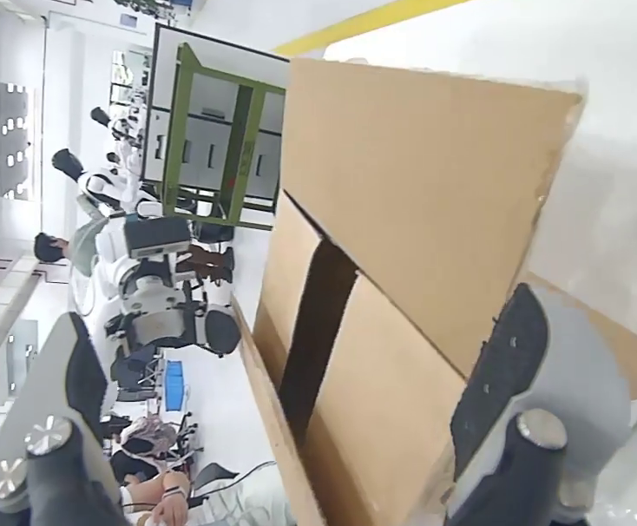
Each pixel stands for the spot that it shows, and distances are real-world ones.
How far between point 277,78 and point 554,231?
1811 mm

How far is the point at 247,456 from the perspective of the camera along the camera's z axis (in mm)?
2648

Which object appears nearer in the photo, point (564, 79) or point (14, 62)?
point (564, 79)

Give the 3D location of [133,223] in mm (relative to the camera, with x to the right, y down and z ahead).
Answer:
(-185, -39, 404)

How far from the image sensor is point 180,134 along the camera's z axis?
176.9 centimetres

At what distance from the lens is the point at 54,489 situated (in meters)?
0.064

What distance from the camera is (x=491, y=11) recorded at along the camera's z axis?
1.330ft

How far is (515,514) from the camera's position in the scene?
0.064m

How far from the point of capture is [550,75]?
1.102 ft

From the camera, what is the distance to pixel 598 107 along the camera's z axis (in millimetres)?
296

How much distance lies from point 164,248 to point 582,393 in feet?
1.315

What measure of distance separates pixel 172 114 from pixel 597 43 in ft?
5.651

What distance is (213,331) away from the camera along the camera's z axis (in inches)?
17.45

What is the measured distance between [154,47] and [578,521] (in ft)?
6.594

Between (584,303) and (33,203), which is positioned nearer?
(584,303)

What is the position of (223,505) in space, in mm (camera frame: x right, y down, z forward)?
(-261, 659, 1063)

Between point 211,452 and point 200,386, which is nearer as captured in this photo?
point 211,452
